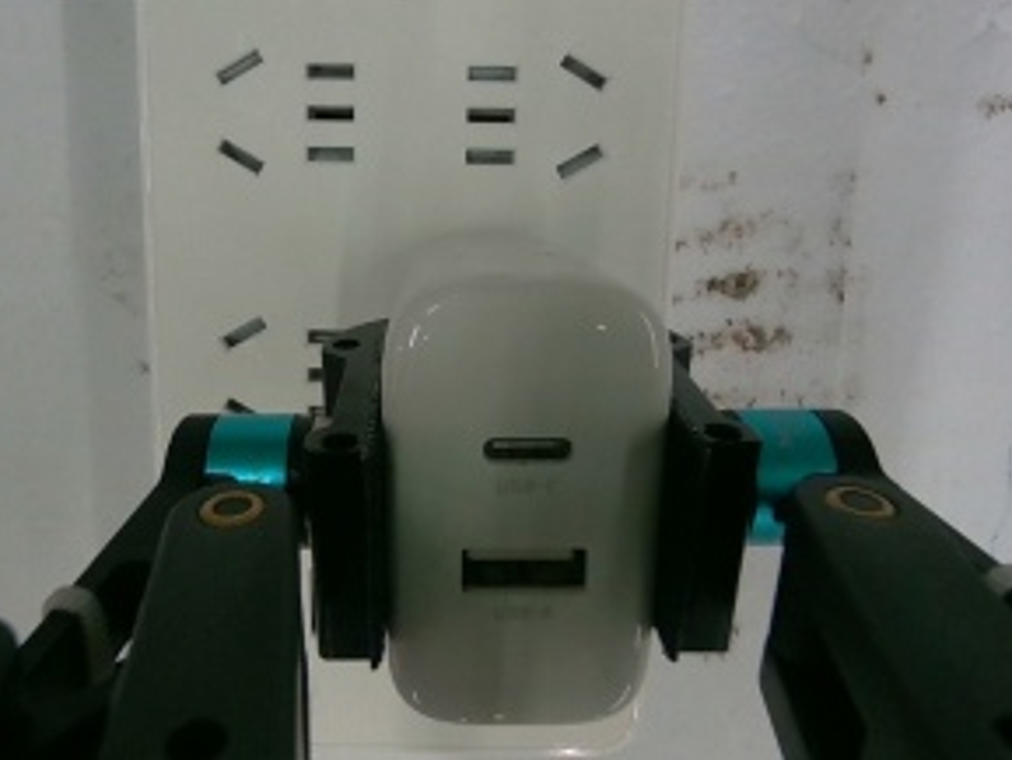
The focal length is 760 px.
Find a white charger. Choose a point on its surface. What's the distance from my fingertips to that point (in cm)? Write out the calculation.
Where the fingertips would meet: at (479, 383), depth ≈ 11.2 cm
White charger: at (530, 351), depth ≈ 8.0 cm
Ahead = object depth − fingertip depth = 8.0 − 11.2 = -3.2 cm
Right of the fingertips ≈ 0.3 cm
Down from the fingertips ≈ -0.5 cm
Distance = √(ahead² + right² + down²) = √((-3.2)² + 0.3² + (-0.5)²) = 3.3 cm
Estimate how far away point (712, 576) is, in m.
0.080
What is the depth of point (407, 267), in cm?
12.0
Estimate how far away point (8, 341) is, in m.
0.154
